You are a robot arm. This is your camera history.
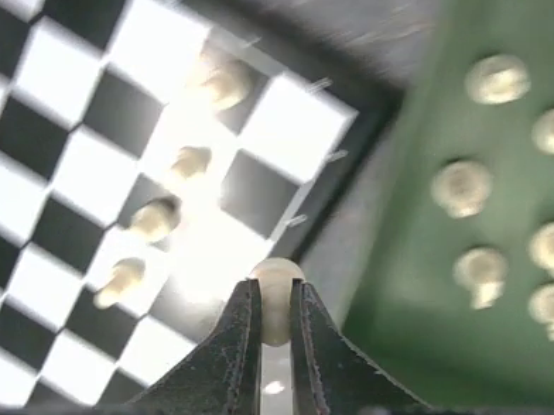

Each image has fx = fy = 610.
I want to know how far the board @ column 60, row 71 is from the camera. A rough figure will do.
approx. 0.25 meters
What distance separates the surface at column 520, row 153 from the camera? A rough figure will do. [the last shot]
approx. 0.24 meters
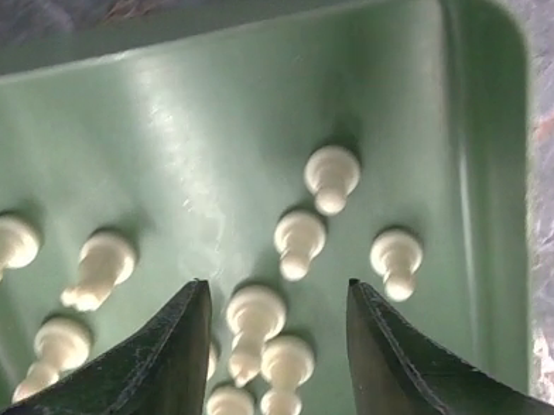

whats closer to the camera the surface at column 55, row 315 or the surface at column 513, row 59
the surface at column 513, row 59
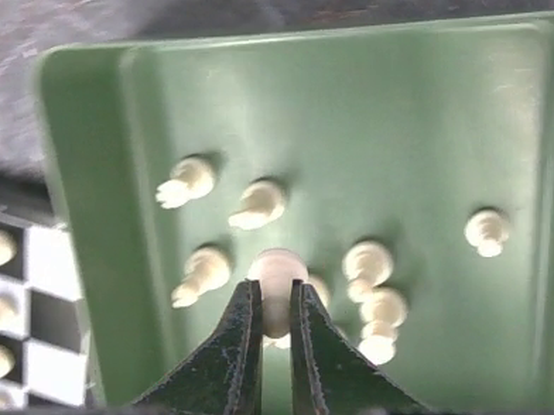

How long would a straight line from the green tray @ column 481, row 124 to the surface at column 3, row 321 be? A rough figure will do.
approx. 0.24 meters
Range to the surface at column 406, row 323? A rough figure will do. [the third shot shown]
approx. 0.27 meters
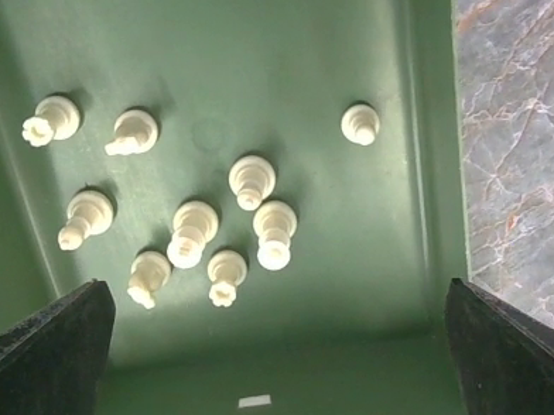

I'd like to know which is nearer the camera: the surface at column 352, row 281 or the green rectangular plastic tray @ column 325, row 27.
the green rectangular plastic tray @ column 325, row 27
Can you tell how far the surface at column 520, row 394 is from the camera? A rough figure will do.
approx. 0.10 meters
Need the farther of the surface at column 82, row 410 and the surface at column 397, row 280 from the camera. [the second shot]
the surface at column 397, row 280
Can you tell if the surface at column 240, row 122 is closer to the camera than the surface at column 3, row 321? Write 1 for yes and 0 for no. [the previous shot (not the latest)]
1
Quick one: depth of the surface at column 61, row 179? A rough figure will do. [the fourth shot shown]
approx. 0.26 meters
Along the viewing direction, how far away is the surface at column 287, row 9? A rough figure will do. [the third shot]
approx. 0.24 meters
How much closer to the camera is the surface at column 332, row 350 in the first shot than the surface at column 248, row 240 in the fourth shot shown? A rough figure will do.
0.18 meters
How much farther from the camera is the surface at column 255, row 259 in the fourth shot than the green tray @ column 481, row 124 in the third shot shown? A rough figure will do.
0.04 meters
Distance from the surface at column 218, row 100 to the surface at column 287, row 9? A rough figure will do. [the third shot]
approx. 0.05 meters
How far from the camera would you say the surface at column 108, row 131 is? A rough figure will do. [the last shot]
approx. 0.26 meters
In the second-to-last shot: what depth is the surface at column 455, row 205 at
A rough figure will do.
approx. 0.25 meters
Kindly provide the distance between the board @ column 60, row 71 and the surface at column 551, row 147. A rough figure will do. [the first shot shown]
approx. 0.20 meters
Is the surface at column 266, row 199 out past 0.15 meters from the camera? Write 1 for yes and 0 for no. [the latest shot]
1
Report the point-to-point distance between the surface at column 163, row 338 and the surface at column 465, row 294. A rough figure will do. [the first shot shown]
approx. 0.14 meters
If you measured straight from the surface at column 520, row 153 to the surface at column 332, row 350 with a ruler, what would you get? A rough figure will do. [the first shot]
approx. 0.17 meters
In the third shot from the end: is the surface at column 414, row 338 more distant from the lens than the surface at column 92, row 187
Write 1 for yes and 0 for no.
0
